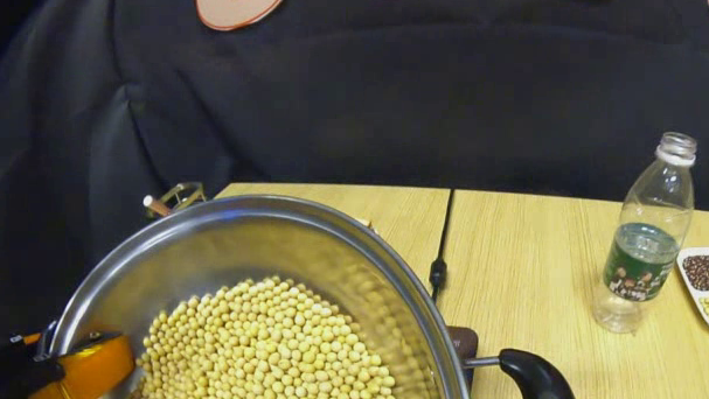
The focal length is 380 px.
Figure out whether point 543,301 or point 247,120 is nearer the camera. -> Point 543,301 is in front.
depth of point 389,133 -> Looks like 0.62 m.
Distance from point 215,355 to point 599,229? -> Around 0.47 m, point to point.
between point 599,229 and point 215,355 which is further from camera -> That would be point 599,229.
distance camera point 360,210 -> 0.56 m.
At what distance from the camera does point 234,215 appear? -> Somewhere near 0.21 m.
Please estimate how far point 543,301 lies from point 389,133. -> approx 0.40 m
